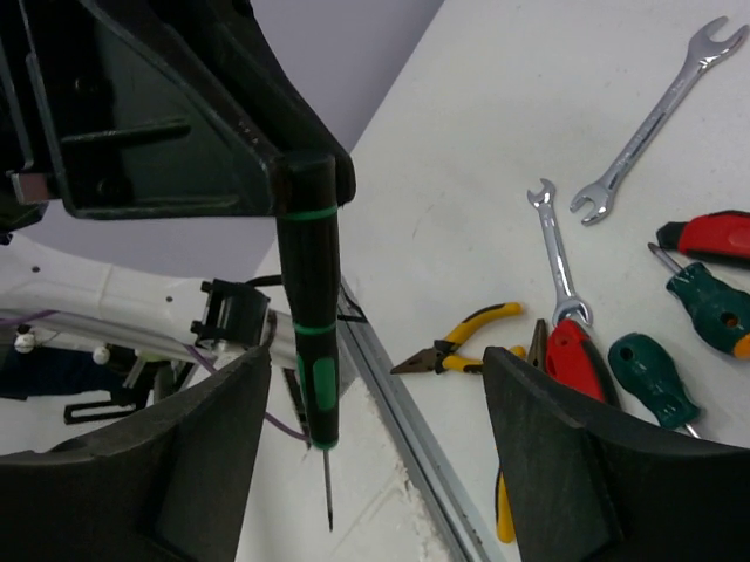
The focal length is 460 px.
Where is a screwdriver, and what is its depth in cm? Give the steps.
Location: (641, 363)
Opposite edges: (643, 403), (677, 370)
Apparent span = sqrt((677 - 643)**2 + (403 - 370)**2) = 47 px
Real span ~ 2.7 cm
Depth = focal length * real span / apparent span = 460 * 2.7 / 47 = 26.4 cm
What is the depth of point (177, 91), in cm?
12.1
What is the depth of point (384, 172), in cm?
62.7
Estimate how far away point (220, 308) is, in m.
0.490
